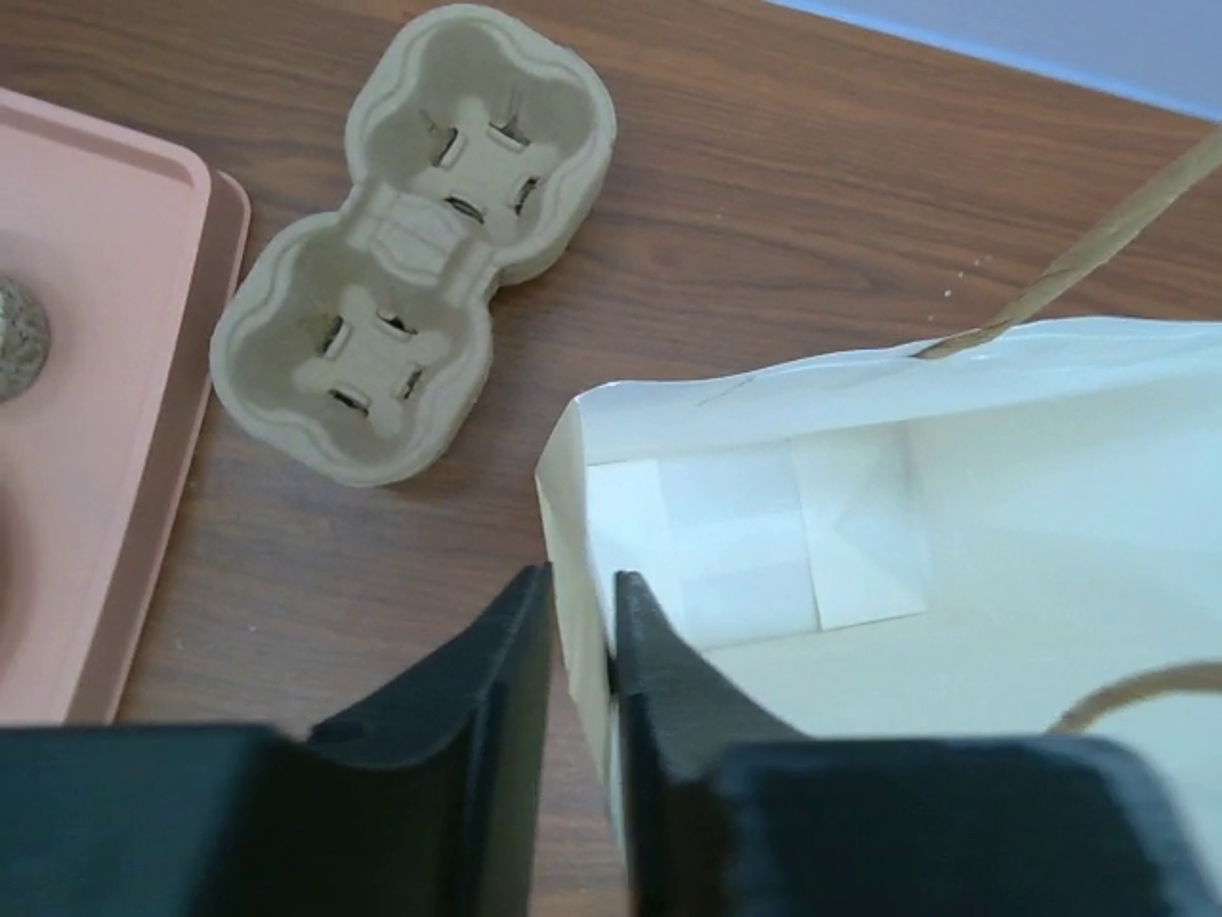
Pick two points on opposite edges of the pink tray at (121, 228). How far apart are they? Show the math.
Actual span ≈ 25.9 cm
Edge pixels: (125, 130), (125, 679)
Apparent span = 679 - 130 = 549 px
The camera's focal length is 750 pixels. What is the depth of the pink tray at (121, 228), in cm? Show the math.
Depth = focal length · actual span / apparent span = 750 · 25.9 / 549 = 35.4 cm
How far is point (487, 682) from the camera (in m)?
0.089
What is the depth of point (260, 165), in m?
0.382
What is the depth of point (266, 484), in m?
0.376
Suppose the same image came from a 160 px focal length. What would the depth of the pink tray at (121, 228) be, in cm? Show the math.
Depth = focal length · actual span / apparent span = 160 · 25.9 / 549 = 7.5 cm
